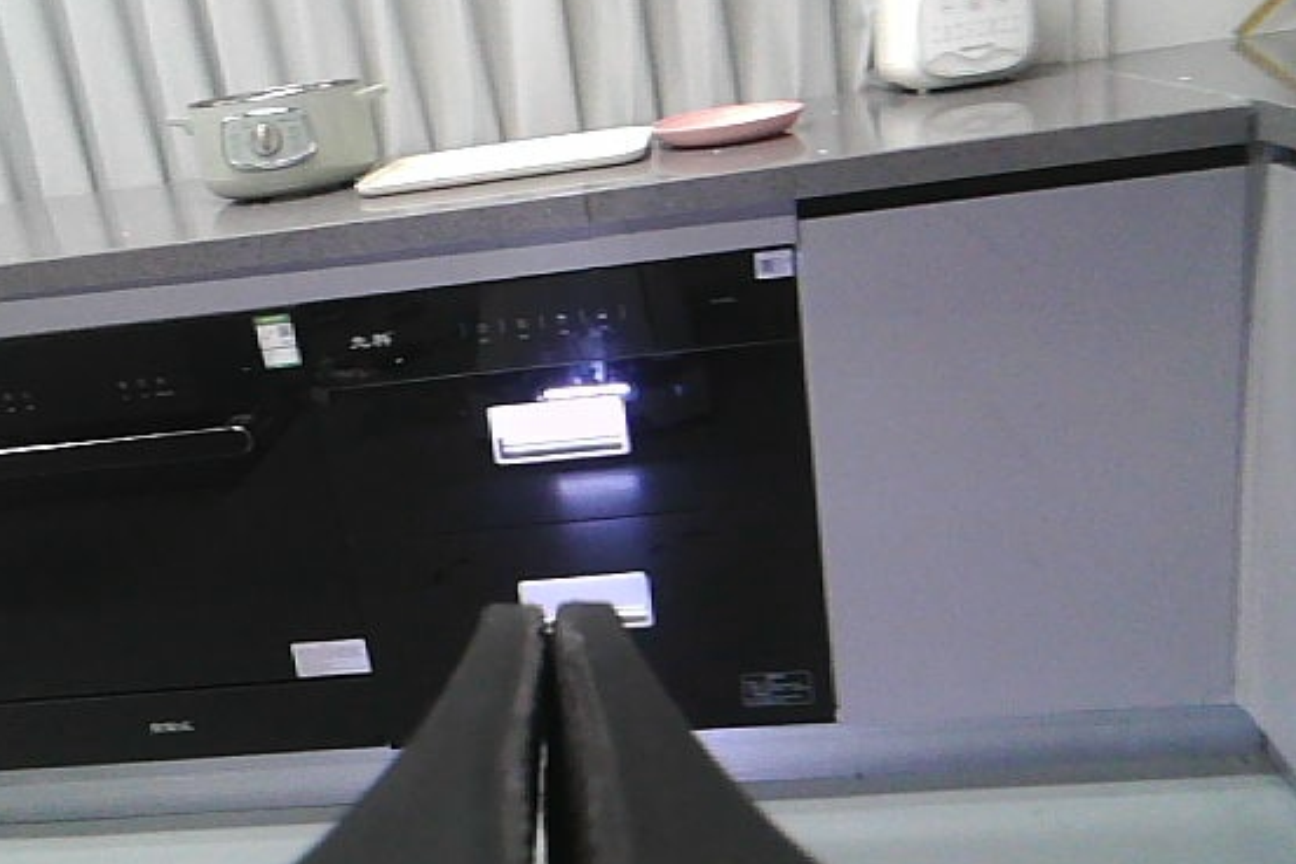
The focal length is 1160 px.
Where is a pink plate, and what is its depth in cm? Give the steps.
Location: (741, 118)
Edge pixels: (657, 136), (798, 113)
Size in pixels = √((798 − 657)² + (136 − 113)²) = 143 px
Actual size ≈ 17.6 cm
Distance = focal length × actual size ÷ size in pixels = 1160 × 17.6 ÷ 143 = 142.8 cm
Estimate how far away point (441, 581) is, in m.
1.481
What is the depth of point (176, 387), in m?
1.421
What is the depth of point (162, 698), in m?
1.586
